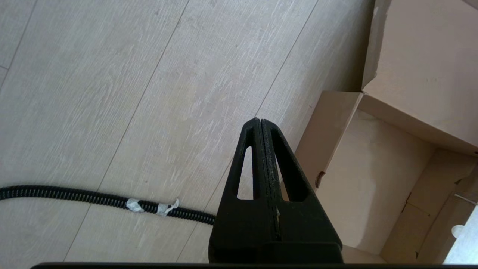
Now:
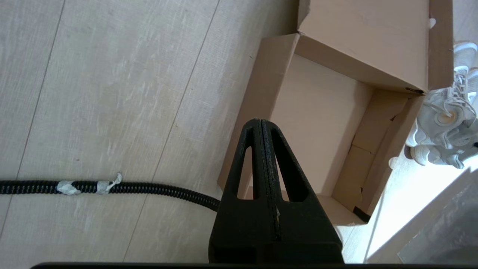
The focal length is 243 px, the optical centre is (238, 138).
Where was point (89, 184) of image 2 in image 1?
[152, 205]
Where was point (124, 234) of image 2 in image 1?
[171, 256]
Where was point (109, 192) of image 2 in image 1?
[167, 215]
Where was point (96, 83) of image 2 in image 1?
[174, 118]
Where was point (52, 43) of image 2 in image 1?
[147, 83]
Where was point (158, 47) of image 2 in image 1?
[229, 92]
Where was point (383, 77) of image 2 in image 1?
[447, 139]
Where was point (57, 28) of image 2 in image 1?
[153, 72]
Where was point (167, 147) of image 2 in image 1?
[222, 181]
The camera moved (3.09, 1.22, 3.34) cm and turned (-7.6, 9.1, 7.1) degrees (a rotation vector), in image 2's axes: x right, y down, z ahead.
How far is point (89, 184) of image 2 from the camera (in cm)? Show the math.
Match in image 1: (152, 205)
Lens distortion: small
Corrected for the turn = (152, 205) rotated by (7.6, -9.1, -7.1) degrees = (117, 188)
Disparity in x = 117 - 89 = 28 px
Pixels from centre = 117 - 238 = -121 px
Depth = (focal length × move right - pixels from centre × move ahead) / disparity = (243 × 3.09 - (-121) × 3.34) / 28 = (750.87 - (-404.14)) / 28 = 1155.01 / 28 = 41.3 cm
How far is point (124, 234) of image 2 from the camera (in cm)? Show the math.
Match in image 1: (171, 256)
Lens distortion: small
Corrected for the turn = (171, 256) rotated by (7.6, -9.1, -7.1) degrees = (146, 233)
Disparity in x = 146 - 124 = 22 px
Pixels from centre = 146 - 238 = -92 px
Depth = (focal length × move right - pixels from centre × move ahead) / disparity = (243 × 3.09 - (-92) × 3.34) / 22 = (750.87 - (-307.28)) / 22 = 1058.15 / 22 = 48.1 cm
